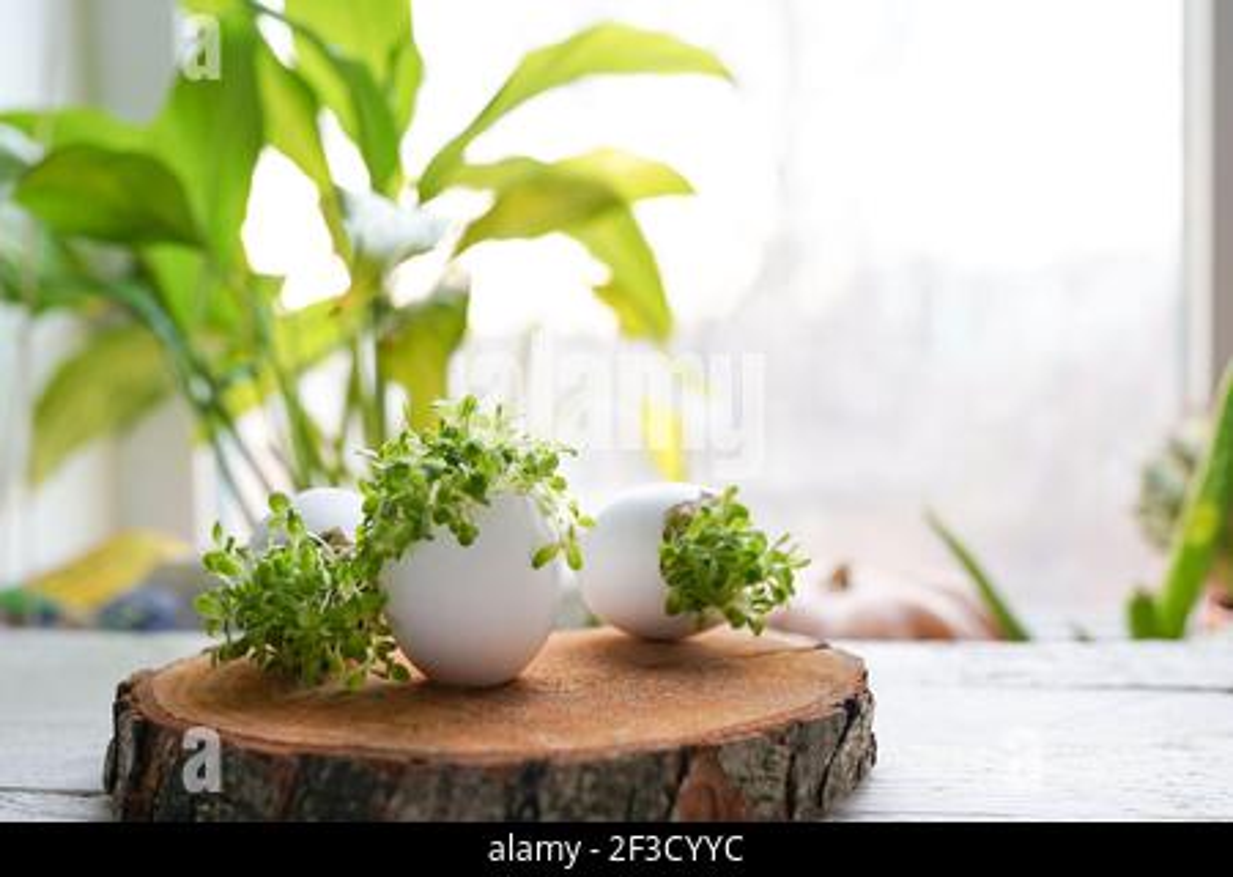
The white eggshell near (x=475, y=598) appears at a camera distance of 57.5 cm.
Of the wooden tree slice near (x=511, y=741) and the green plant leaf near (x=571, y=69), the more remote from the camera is the green plant leaf.
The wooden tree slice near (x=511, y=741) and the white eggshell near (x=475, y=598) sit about 5.1 cm from each other.
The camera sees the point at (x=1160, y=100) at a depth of 126.1 cm.
